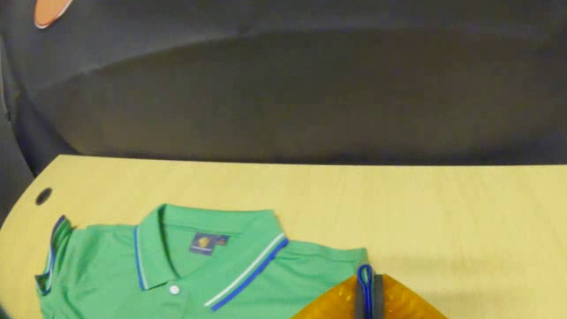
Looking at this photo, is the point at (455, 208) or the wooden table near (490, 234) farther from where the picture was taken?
point at (455, 208)
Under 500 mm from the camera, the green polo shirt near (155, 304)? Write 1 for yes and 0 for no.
1
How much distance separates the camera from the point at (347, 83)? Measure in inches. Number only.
11.0
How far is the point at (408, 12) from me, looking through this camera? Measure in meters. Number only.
0.209
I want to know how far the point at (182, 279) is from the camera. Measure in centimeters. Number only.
23.8
